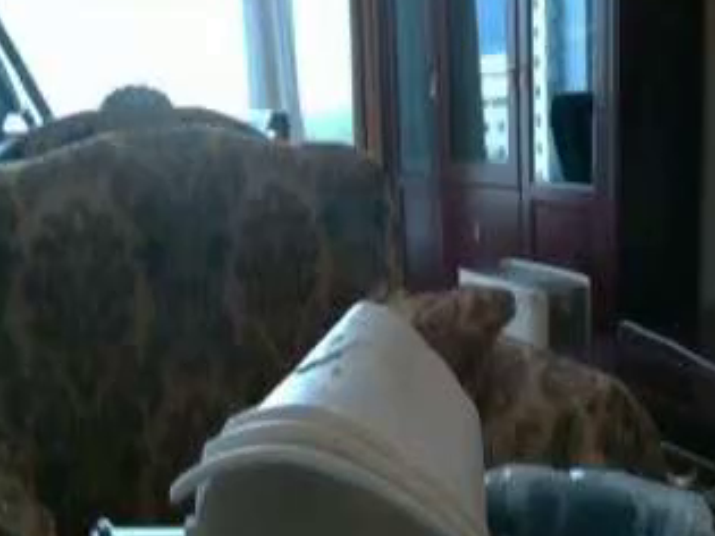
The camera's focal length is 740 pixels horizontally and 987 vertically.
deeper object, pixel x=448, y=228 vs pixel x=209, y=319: pixel x=448, y=228
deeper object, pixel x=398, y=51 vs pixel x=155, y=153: pixel x=398, y=51
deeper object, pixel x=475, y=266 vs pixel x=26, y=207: pixel x=475, y=266
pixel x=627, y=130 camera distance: 2.30 m
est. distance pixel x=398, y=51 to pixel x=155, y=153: 2.25 m
